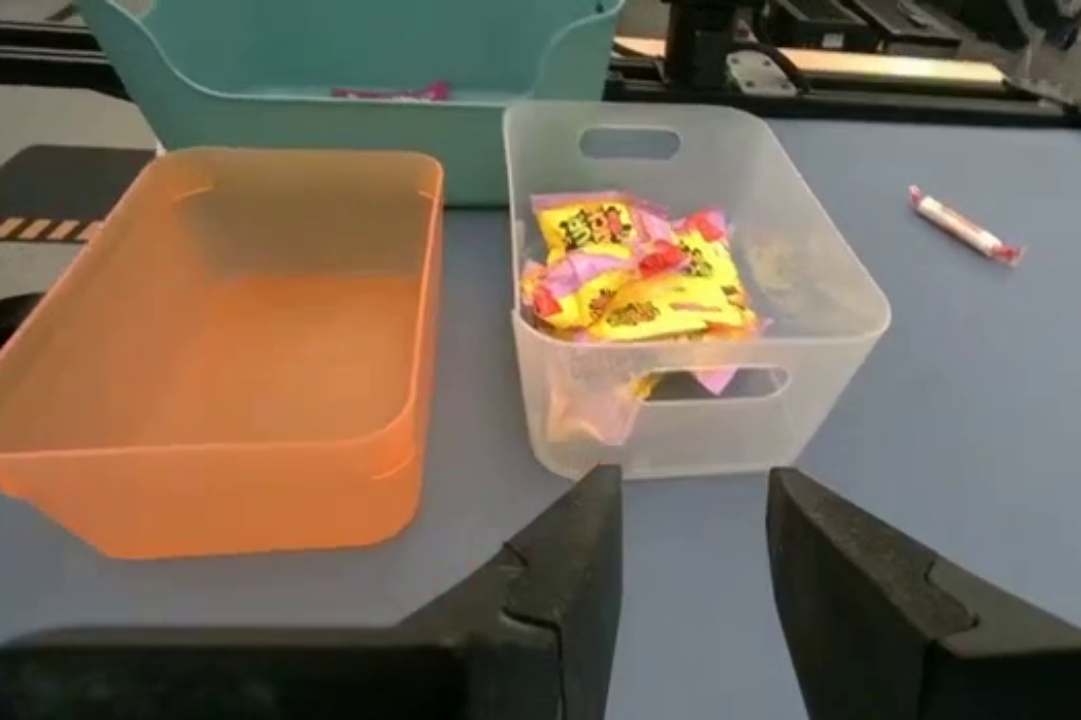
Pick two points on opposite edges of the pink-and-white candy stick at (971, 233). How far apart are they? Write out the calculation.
True size ≈ 8.4 cm
Endpoints: (911, 198), (1018, 260)
Size in the image = √((1018 - 911)² + (260 - 198)²) = 124 px
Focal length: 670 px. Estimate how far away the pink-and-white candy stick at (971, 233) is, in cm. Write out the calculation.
Distance = focal length × true size / size in the image = 670 × 8.4 / 124 = 45.4 cm
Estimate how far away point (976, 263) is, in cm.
43.3
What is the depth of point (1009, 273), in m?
0.43
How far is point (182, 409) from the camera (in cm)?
28.1
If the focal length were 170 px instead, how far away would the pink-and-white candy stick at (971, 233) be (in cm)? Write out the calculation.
Distance = focal length × true size / size in the image = 170 × 8.4 / 124 = 11.5 cm
